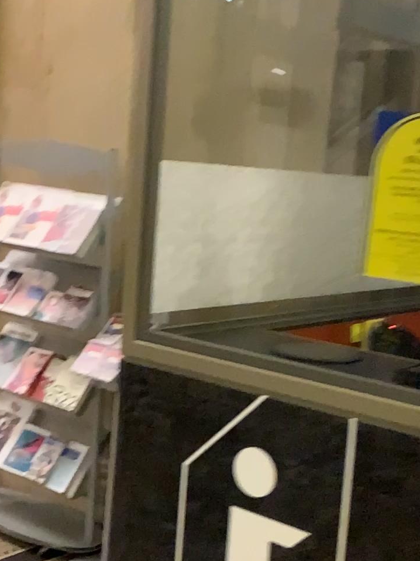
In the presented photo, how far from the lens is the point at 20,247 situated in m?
3.69

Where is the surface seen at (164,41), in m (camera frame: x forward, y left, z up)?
(2.90, 0.14, 0.73)

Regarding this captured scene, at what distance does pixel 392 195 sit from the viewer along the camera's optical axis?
2.39 meters

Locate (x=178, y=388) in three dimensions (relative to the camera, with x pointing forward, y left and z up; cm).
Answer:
(288, 10, -33)

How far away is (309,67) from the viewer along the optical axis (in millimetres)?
3867

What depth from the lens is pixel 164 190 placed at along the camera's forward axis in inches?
120

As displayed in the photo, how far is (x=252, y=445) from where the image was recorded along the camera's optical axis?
106 inches

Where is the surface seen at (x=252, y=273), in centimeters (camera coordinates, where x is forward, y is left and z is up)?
(351, -16, 2)

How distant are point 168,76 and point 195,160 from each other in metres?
0.35

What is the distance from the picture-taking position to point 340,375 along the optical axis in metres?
2.59

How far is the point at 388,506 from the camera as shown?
7.94 feet

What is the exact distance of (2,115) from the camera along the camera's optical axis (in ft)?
14.5

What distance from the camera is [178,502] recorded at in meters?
2.86
